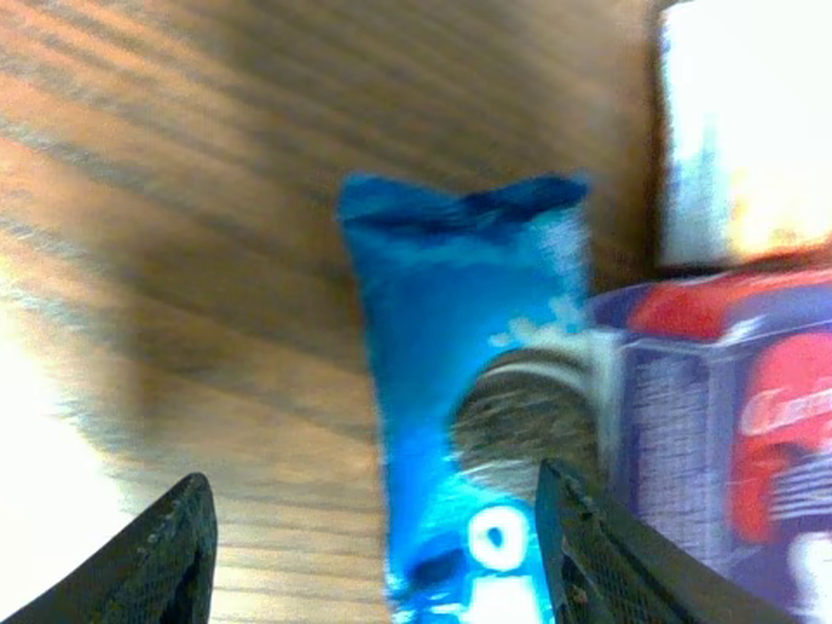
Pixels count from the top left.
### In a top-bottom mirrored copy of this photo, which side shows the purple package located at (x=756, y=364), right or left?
right

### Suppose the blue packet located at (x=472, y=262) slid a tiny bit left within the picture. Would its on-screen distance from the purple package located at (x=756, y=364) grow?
yes

